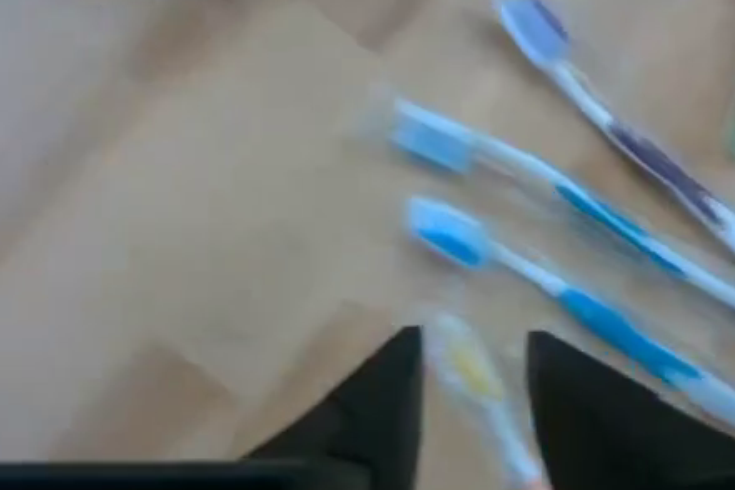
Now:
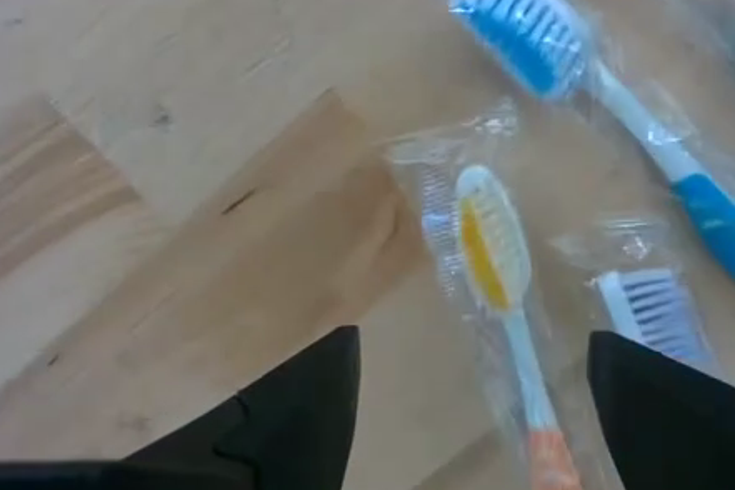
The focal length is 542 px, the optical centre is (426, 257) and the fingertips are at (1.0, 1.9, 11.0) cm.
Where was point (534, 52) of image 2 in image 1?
[463, 245]
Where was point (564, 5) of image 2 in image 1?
[466, 216]
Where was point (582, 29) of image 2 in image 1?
[480, 226]
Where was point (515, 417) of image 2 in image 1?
[512, 472]
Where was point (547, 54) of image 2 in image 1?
[470, 244]
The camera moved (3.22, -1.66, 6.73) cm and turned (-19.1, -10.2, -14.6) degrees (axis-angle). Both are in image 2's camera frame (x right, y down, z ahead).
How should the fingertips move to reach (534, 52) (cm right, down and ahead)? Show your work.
In image 1: (463, 245)
Lens distortion: small
With the camera's turn undone = (463, 245) rotated by (19.1, 10.2, 14.6) degrees = (594, 78)
Parallax in x = 594 - 534 = 60 px
Pixels from centre = 594 - 426 = 168 px
Depth = (focal length · move right - pixels from centre · move ahead) / parallax = (542 · 3.22 - 168 · 6.73) / 60 = (1745.24 - 1130.64) / 60 = 614.6 / 60 = 10.2 cm
Right of the camera = (x - centre x) · depth / focal length = (534 - 426) · 10.2 / 542 = 2.0 cm
Down from the camera = (y - centre y) · depth / focal length = (52 - 257) · 10.2 / 542 = -3.9 cm
From the fingertips = (right, down, depth) - fingertips = (2.0, -3.9, 10.2) - (1.0, 1.9, 11.0) = (1.0, -5.8, -0.8) cm
Between the fingers? no
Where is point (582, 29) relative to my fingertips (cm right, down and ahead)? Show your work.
In image 1: (480, 226)
Lens distortion: small
With the camera's turn undone = (480, 226) rotated by (19.1, 10.2, 14.6) degrees = (620, 61)
Parallax in x = 620 - 582 = 38 px
Pixels from centre = 620 - 426 = 194 px
Depth = (focal length · move right - pixels from centre · move ahead) / parallax = (542 · 3.22 - 194 · 6.73) / 38 = (1745.24 - 1305.62) / 38 = 439.62 / 38 = 11.6 cm
Right of the camera = (x - centre x) · depth / focal length = (582 - 426) · 11.6 / 542 = 3.3 cm
Down from the camera = (y - centre y) · depth / focal length = (29 - 257) · 11.6 / 542 = -4.9 cm
From the fingertips = (right, down, depth) - fingertips = (3.3, -4.9, 11.6) - (1.0, 1.9, 11.0) = (2.3, -6.8, 0.6) cm
Between the fingers? no
